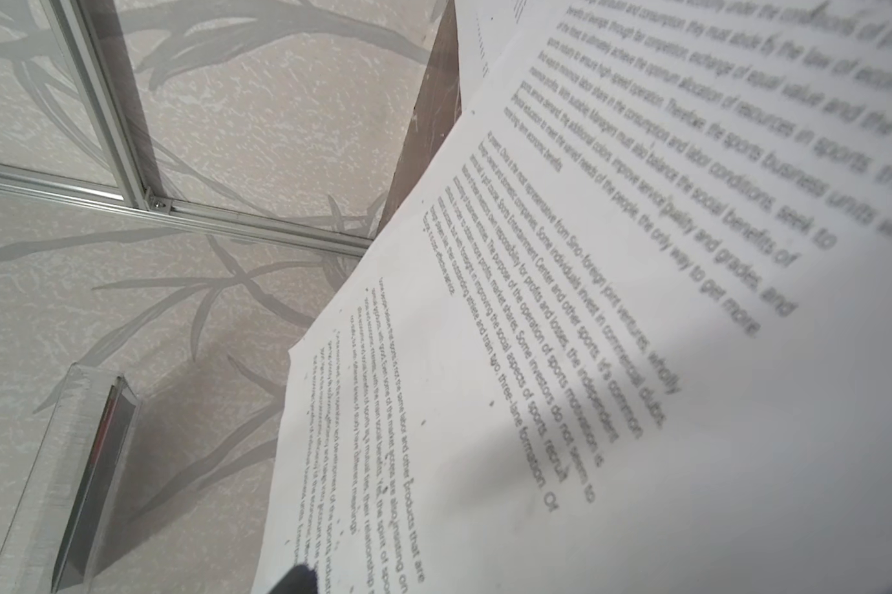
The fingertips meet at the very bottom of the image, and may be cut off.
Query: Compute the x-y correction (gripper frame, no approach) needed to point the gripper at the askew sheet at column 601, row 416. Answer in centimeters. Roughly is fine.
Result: The gripper should go 3 centimeters to the right and 3 centimeters up.
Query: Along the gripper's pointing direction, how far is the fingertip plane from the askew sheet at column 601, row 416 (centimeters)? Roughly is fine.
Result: About 2 centimeters.
